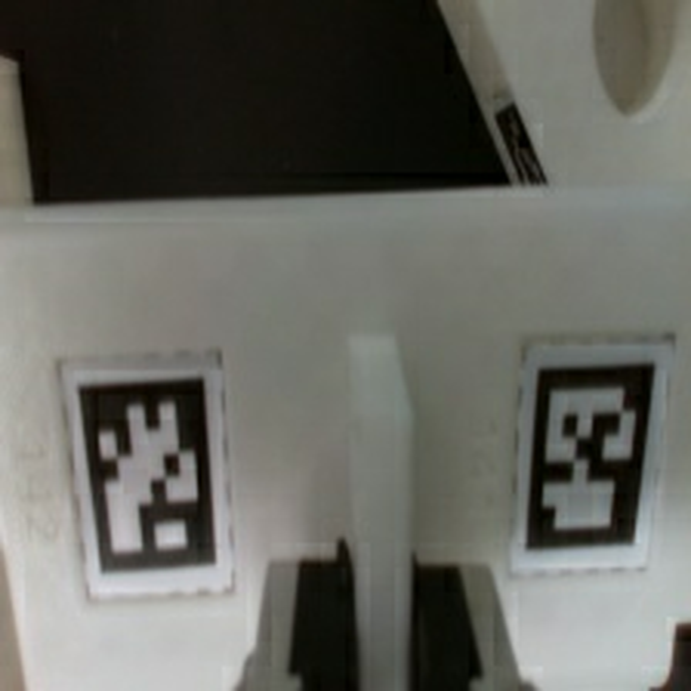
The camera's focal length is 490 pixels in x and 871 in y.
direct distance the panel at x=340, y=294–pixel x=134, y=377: 3.3 cm
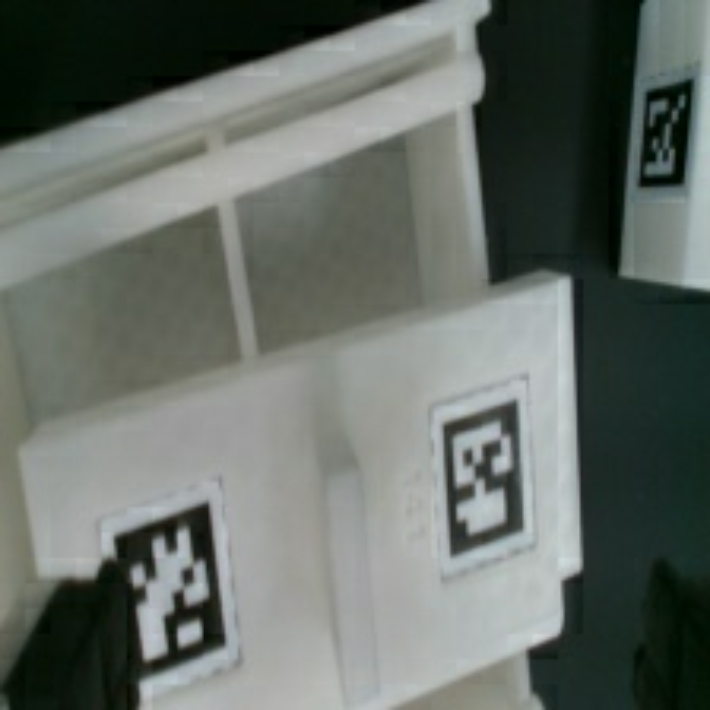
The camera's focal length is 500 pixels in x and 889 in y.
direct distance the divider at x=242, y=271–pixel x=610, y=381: 15.2 cm
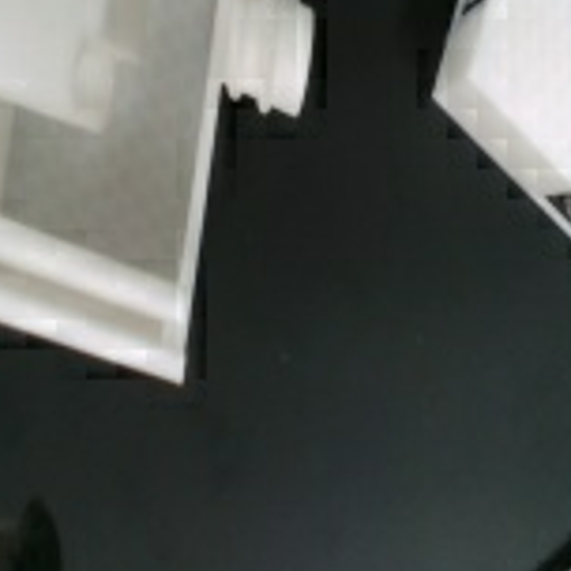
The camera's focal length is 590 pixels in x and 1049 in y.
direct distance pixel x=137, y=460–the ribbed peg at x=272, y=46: 9.5 cm
